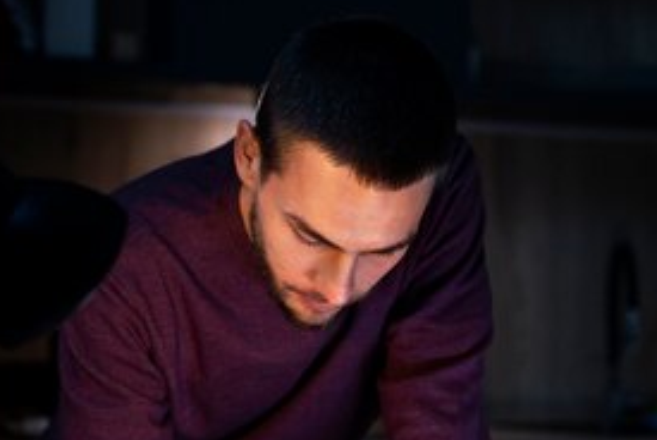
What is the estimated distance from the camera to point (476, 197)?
160cm

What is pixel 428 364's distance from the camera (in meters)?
1.57

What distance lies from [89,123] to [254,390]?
1.52 meters

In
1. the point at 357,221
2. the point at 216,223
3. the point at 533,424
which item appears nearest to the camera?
the point at 357,221

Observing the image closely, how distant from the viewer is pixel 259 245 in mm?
1399

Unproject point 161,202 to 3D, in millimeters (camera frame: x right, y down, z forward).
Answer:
(-178, -19, 1509)

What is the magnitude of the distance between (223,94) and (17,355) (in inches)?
26.5

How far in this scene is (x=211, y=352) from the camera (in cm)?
151

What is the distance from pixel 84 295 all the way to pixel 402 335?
2.34 ft

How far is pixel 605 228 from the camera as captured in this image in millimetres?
3353

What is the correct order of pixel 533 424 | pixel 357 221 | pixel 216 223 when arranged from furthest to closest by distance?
pixel 533 424 > pixel 216 223 > pixel 357 221

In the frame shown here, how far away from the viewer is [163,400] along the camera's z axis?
1.42 metres

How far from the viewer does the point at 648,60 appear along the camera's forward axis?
11.3 ft

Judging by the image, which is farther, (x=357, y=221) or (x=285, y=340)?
(x=285, y=340)

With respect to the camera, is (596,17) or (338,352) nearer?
(338,352)

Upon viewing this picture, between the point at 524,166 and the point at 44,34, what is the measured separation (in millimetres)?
1168

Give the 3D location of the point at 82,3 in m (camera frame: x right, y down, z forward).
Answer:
(-0.48, -0.42, 2.79)

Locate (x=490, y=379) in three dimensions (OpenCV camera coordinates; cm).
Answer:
(37, 36, 324)

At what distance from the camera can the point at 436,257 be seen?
61.4 inches

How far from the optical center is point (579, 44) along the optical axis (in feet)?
11.1

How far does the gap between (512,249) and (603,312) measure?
10.7 inches

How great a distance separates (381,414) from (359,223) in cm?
54
